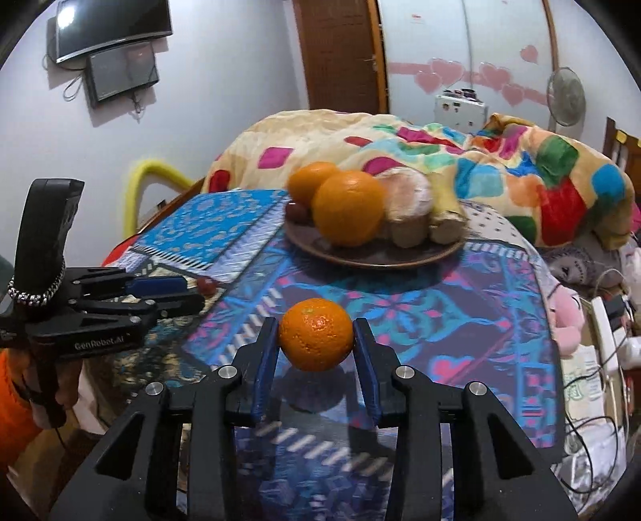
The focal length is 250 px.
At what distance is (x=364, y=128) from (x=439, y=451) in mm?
886

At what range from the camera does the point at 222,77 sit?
1327 millimetres

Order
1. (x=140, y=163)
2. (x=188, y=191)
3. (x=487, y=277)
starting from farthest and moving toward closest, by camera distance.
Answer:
(x=140, y=163) → (x=188, y=191) → (x=487, y=277)

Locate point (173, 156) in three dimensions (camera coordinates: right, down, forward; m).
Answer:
(-0.823, -0.646, 1.187)

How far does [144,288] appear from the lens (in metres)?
0.176

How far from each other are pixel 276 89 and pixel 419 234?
2.466m

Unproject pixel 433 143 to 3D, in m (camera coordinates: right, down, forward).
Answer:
(0.433, -0.440, 0.739)

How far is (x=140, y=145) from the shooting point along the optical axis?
3.145 feet

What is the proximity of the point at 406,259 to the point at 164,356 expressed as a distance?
21.1 cm

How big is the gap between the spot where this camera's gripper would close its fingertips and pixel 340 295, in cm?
6.4

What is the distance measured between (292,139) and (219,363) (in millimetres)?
658

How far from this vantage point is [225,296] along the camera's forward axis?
0.205 meters

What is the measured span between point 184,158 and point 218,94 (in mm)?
574

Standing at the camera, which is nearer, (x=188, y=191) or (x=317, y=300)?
(x=317, y=300)

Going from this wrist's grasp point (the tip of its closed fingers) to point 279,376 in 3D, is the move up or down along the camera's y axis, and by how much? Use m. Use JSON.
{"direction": "down", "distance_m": 0.031}

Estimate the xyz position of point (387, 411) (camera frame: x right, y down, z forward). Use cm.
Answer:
(2.1, 4.2, 6.0)

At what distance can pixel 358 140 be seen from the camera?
23.75 inches

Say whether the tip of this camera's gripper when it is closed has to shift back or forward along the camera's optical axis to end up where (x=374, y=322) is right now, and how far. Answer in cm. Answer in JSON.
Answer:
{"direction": "forward", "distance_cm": 3.7}

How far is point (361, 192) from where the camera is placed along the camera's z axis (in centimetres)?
18.4

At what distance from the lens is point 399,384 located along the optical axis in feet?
0.223

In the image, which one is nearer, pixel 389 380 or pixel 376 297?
pixel 389 380

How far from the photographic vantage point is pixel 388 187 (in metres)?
0.211

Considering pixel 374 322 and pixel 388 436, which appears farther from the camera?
pixel 374 322

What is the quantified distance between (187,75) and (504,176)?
1.700 metres

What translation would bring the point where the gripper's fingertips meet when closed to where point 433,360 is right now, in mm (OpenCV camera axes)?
(75, 23, 7)

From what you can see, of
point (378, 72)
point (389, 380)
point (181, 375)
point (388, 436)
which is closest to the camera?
point (389, 380)

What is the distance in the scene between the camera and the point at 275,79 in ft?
6.133
